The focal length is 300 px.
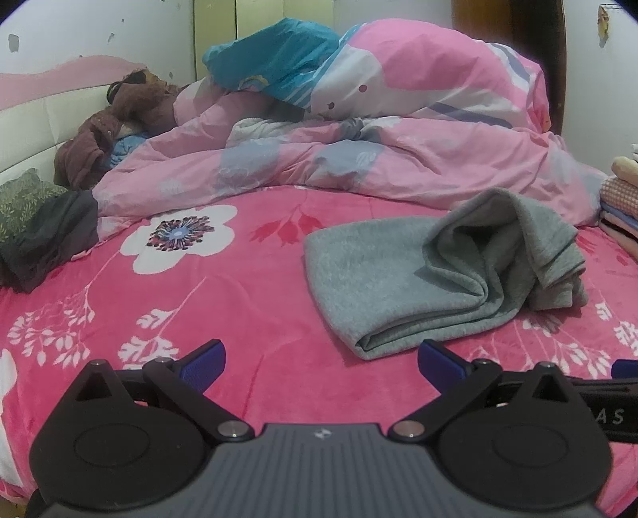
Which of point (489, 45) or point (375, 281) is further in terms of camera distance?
point (489, 45)

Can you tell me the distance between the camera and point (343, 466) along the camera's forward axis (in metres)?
0.050

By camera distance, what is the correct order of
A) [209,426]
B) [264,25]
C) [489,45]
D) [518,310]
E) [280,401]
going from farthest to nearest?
[264,25], [489,45], [518,310], [280,401], [209,426]

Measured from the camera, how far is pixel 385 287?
34.3cm

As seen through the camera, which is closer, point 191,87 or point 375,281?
point 375,281

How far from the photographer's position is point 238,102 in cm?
77.3

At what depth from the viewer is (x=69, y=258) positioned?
0.435m

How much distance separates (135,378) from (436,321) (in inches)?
10.72

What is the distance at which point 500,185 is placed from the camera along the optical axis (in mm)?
555

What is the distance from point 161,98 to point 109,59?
0.607m

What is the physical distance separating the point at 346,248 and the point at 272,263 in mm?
106

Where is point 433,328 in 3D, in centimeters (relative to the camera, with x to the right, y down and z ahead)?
(11.1, 5.9, 28.9)

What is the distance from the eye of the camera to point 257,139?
2.471 feet

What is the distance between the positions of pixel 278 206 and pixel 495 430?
22.82 inches

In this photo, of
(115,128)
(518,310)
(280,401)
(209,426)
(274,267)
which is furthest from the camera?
(115,128)

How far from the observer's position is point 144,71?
2.950 ft

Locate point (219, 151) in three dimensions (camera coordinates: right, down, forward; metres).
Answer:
(-0.245, -0.280, 0.639)

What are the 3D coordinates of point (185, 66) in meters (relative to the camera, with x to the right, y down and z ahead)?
(-1.064, -1.562, 1.726)

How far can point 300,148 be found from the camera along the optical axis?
698mm

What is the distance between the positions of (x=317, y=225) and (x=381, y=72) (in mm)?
467

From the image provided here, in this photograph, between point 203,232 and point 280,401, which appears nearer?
point 280,401

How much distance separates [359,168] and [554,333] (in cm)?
51.3

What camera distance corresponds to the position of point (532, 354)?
0.260 metres
